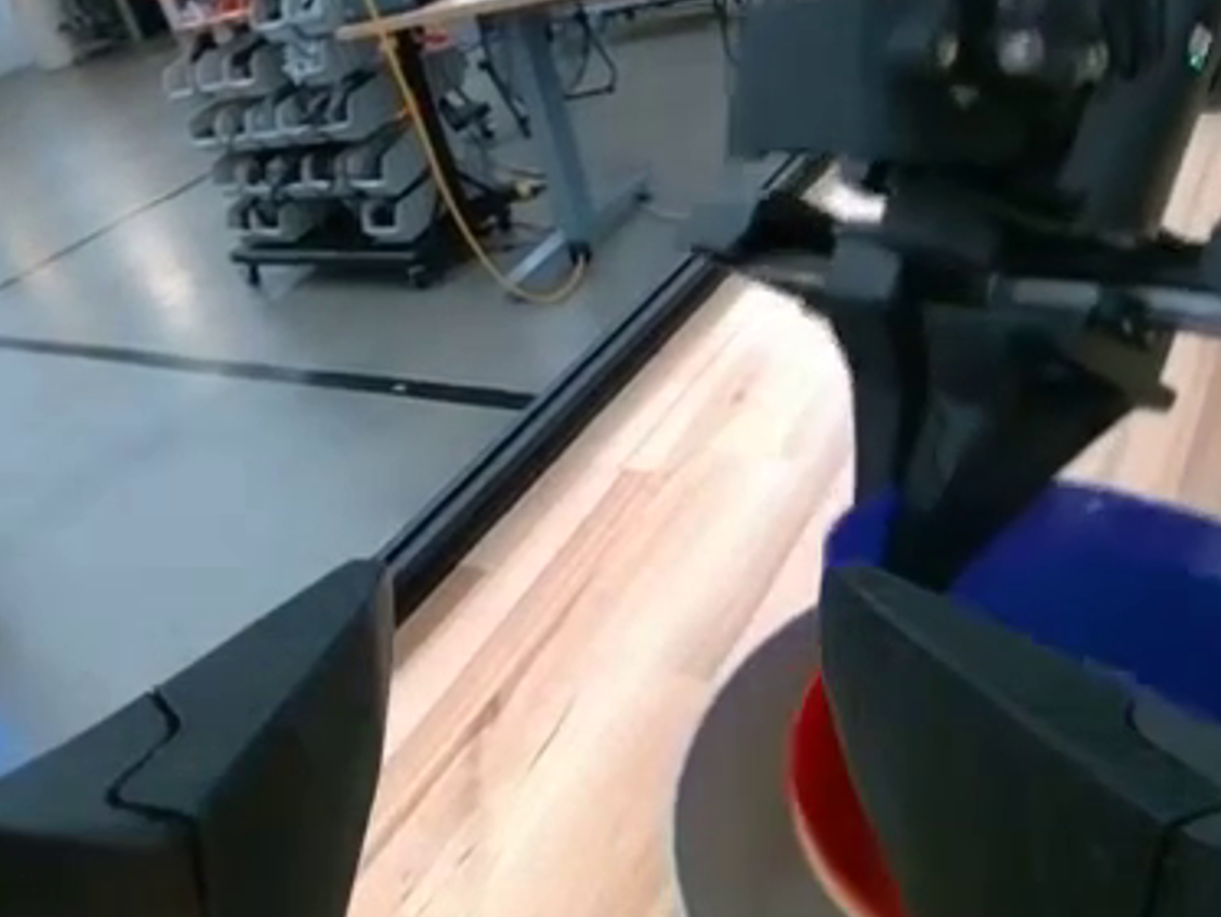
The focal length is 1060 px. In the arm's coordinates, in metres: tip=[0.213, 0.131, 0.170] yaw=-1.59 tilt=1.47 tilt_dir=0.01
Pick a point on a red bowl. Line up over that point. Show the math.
Red bowl: at (839, 836)
Where the gripper would land: below the picture
Gap right in the picture ≈ 0.024 m
Gap up in the picture ≈ 0.059 m
Picture right, in the arm's axes = (cos(yaw), sin(yaw)) = (cos(-1.59), sin(-1.59)) = (-0.019, -1.000)
Picture up, in the arm's axes = (-sin(yaw), cos(yaw)) = (1.000, -0.019)
Move = gap right × picture right + gap up × picture up = 0.024 × (-0.019, -1.000) + 0.059 × (1.000, -0.019) = (0.059, -0.025) m
Target = tip + move = (0.213, 0.131) + (0.059, -0.025) = (0.272, 0.106) m
Distance to move = √(0.059² + (-0.025)²) = 0.064 m
Lined up before the move (within 0.02 m)? 0.064 ≥ 0.02, so no
